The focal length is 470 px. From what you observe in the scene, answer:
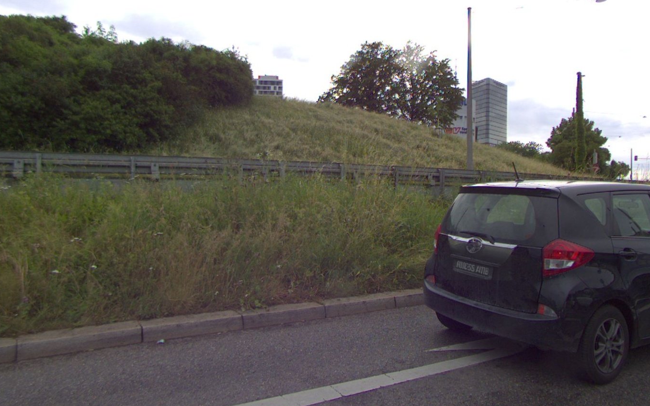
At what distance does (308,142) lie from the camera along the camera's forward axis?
93.8 ft

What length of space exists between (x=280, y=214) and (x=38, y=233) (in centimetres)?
306

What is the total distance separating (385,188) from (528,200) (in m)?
5.08

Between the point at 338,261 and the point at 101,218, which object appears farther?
the point at 338,261

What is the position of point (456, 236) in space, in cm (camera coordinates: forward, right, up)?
(433, 119, -29)

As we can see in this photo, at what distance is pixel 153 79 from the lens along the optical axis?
23.1 metres

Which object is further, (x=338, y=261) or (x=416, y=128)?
(x=416, y=128)

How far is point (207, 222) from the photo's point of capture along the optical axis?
6.25 m

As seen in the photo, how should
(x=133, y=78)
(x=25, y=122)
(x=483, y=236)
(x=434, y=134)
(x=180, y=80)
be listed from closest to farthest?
(x=483, y=236) < (x=25, y=122) < (x=133, y=78) < (x=180, y=80) < (x=434, y=134)

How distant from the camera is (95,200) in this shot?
641cm

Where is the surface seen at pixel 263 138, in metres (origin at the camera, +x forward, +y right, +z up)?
(27.71, -3.68, 3.71)

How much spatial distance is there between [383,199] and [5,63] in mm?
19770

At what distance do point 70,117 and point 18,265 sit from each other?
1797 cm

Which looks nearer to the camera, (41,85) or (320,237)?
(320,237)

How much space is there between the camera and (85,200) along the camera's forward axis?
247 inches

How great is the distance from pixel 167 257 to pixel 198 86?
91.9ft

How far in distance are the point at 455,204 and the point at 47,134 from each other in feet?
71.1

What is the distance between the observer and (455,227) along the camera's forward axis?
4405mm

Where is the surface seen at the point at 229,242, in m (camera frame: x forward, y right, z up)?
(5.70, -1.17, -0.45)

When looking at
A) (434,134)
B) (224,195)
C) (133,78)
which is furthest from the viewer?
(434,134)

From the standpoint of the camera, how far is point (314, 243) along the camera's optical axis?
20.5 feet

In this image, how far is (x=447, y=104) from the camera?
5134 centimetres

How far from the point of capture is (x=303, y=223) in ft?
23.1
